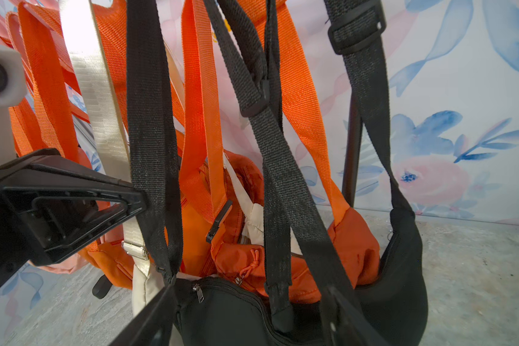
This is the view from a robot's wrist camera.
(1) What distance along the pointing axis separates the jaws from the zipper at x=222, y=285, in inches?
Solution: Approximately 6 inches.
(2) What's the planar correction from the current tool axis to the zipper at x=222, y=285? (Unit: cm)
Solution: You'd move 5 centimeters to the left and 19 centimeters down.
